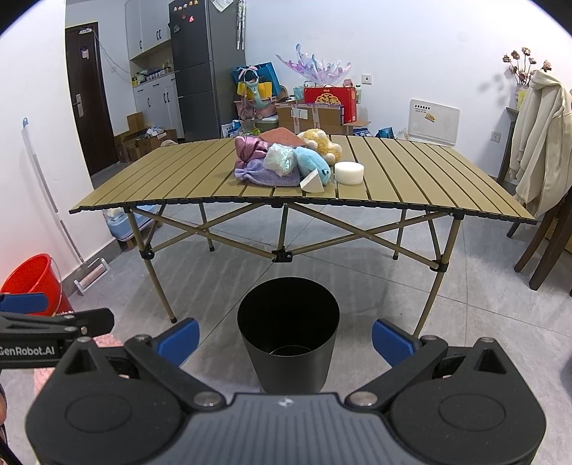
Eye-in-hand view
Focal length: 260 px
1. Could you check if pixel (77, 206) is closer to the camera than 0.9 metres? Write 1 for yes and 0 for no.
1
2. depth from camera for the desk near (178, 185)
Approximately 0.57 metres.
3. ok so pixel (361, 409) and pixel (499, 328), which one is further away from the camera in this shot
Pixel (499, 328) is more distant.
4. Pixel (266, 325) to the desk near (178, 185), how far?
~0.42 metres
5. How distant is pixel (499, 328) from pixel (361, 409)?
Approximately 1.06 metres.
6. What distance is pixel (266, 325) from the camera at?
Around 0.69 metres.
7. What's the as-the-crow-flies distance from pixel (480, 126) to pixel (310, 213)?
My estimate is 2.10 metres.
